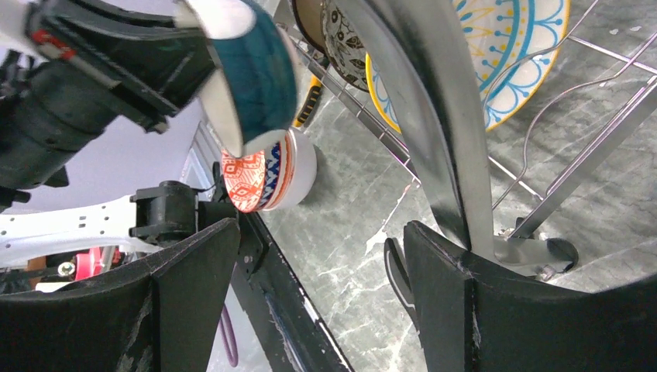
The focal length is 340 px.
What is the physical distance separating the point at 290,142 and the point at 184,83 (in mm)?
133

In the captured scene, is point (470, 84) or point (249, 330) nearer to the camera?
point (470, 84)

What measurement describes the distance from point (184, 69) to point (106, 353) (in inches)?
9.67

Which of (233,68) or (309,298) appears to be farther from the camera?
(309,298)

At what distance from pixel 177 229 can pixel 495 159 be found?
1.271 ft

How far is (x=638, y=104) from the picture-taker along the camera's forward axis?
208mm

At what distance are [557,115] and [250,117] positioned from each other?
0.706ft

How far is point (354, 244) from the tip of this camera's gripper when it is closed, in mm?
226

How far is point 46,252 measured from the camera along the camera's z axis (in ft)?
1.416

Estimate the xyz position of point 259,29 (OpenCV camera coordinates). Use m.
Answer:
(-0.046, -0.094, 0.202)

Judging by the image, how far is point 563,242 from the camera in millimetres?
225

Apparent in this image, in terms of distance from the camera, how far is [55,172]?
0.879 feet

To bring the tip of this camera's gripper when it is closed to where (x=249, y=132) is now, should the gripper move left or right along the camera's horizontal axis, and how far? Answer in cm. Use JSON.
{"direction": "left", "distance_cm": 4.9}

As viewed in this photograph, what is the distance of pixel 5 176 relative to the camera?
246mm

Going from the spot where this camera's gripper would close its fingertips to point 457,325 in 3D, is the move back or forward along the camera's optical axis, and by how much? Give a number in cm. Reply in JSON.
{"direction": "back", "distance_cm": 6.4}

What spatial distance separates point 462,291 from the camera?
81 millimetres

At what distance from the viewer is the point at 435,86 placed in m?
0.085

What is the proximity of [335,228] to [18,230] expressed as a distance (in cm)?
40.2

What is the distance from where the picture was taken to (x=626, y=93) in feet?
0.700

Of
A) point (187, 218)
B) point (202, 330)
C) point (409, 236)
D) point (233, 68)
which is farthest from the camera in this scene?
point (187, 218)

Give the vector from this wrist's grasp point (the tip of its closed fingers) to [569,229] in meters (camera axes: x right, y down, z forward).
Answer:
(0.165, 0.012, 0.077)

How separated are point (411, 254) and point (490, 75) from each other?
16.8 cm

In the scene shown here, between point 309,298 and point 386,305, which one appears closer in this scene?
point 386,305

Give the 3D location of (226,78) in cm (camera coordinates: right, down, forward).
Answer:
(-6.2, -6.1, 19.4)

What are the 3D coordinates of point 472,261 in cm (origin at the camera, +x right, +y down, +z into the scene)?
(3.8, 2.1, 9.3)

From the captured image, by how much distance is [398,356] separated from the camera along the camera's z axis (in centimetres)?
31.1

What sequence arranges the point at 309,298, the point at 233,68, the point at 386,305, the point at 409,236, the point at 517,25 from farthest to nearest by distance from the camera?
the point at 309,298 → the point at 386,305 → the point at 517,25 → the point at 233,68 → the point at 409,236
